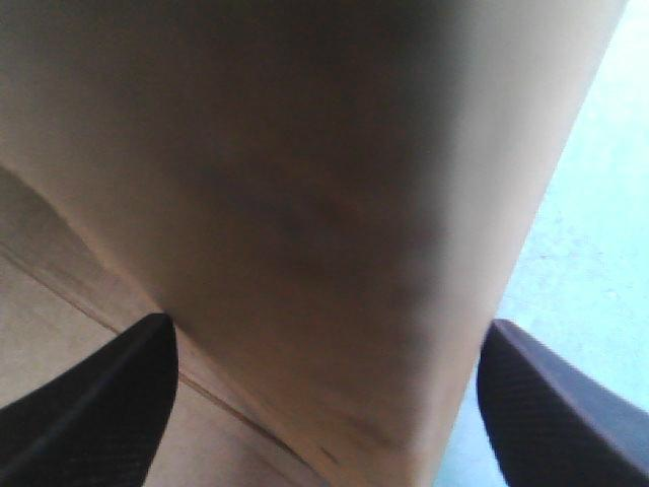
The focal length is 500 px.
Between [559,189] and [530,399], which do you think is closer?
[530,399]

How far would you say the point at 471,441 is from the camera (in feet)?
0.56

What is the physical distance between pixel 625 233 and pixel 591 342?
53 millimetres

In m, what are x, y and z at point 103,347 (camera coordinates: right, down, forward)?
(-0.042, 0.024, 0.097)

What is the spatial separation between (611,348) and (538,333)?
0.03m

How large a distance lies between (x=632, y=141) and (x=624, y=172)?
20 mm

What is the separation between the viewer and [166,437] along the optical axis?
7.05 inches

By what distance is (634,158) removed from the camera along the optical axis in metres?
0.23

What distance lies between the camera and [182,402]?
0.606 feet

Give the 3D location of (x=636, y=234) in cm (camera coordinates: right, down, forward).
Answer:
(13.0, 0.6, 21.0)

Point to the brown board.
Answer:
(304, 203)

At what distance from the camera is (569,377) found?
0.09 meters

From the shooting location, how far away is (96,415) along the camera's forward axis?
83 millimetres

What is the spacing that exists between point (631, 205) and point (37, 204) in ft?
0.87

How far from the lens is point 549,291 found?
19.9 cm

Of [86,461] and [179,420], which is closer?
[86,461]

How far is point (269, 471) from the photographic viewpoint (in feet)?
0.56

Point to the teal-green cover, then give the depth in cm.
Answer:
(598, 254), 20.6 cm

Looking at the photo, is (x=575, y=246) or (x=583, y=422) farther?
(x=575, y=246)
